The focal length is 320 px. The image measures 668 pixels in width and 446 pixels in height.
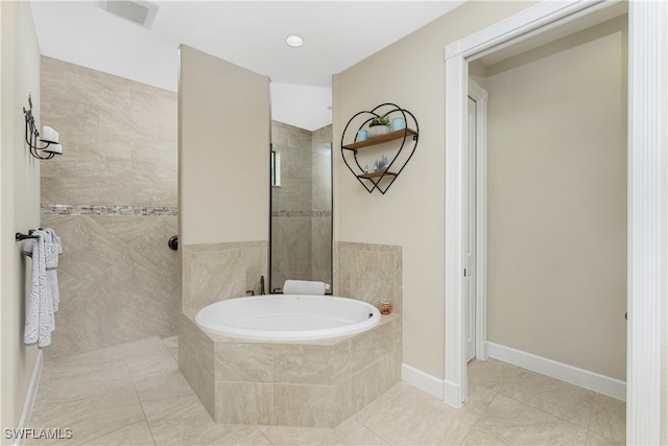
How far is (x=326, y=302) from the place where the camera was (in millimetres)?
2908

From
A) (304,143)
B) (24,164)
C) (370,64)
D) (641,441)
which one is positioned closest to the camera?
(641,441)

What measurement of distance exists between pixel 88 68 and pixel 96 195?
1195 mm

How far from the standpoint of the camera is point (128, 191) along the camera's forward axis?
3.23 m

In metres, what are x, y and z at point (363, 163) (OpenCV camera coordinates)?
(0.26, -0.53, 2.80)

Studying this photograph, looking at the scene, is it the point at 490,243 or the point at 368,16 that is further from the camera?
the point at 490,243

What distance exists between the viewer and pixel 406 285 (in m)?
2.45

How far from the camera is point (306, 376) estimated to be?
1.91m

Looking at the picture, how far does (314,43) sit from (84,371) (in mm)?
3278

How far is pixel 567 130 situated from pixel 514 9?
1062 millimetres

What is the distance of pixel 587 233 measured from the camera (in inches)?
92.1

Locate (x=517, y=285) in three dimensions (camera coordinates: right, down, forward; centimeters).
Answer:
(158, 54, 274)

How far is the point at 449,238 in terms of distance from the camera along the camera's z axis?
2146 millimetres

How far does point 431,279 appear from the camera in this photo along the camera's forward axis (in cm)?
228

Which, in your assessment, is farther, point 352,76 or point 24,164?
point 352,76

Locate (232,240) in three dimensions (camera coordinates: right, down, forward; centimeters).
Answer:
(-93, 16, 290)

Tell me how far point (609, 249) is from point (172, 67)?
12.9 ft

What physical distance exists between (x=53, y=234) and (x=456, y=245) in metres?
2.69

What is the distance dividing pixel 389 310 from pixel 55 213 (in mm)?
3050

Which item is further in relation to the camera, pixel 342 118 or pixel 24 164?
pixel 342 118

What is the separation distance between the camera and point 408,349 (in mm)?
2424

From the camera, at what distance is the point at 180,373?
2561 millimetres

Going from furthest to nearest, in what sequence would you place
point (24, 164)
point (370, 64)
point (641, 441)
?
1. point (370, 64)
2. point (24, 164)
3. point (641, 441)
